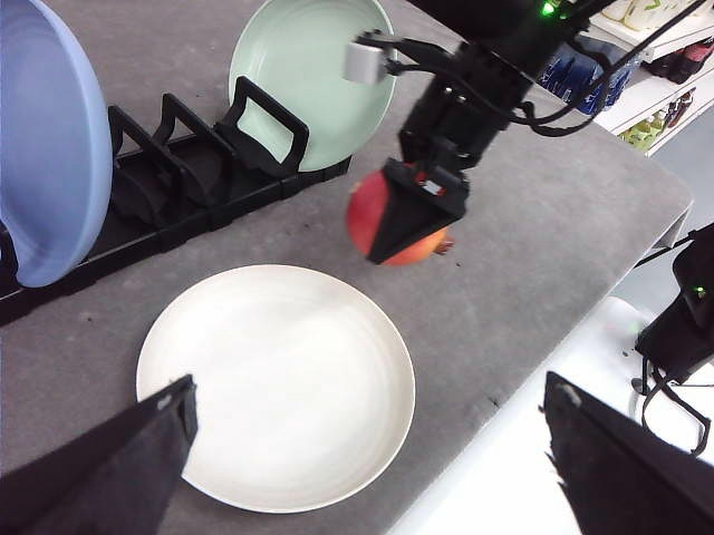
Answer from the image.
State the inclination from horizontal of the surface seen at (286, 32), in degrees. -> 64
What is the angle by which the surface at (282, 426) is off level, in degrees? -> 2
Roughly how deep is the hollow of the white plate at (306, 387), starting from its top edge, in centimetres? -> 1.9
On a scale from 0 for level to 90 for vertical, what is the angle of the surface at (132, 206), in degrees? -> 45
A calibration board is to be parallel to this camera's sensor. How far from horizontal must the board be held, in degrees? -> 45
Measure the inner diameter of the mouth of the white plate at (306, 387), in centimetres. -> 19.0
